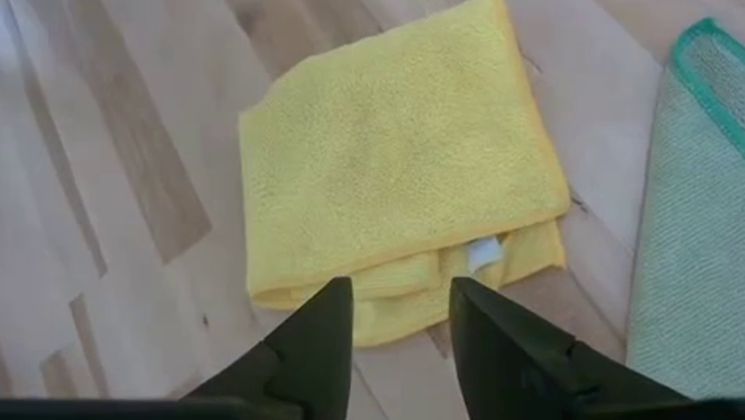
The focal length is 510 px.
If this photo were flipped upside down, would the teal-stitched hem at (706, 27) appear below the white tag at (484, 249)?
(a) yes
(b) no
a
Would telling the robot to swing its gripper rightward in the camera frame send it away from it or toward it, with respect to the white tag at (484, 249)?
(a) toward it
(b) away from it
a
Trimming the picture strip by strip from its bottom, does the teal-stitched hem at (706, 27) survive longer than the white tag at (484, 249)?
(a) yes
(b) no
a
Is it untrue that the white tag at (484, 249) is not left of the teal-stitched hem at (706, 27)?
(a) no
(b) yes
b
Does moving the teal-stitched hem at (706, 27) to the image centre require decreasing its x-coordinate?
(a) no
(b) yes
b
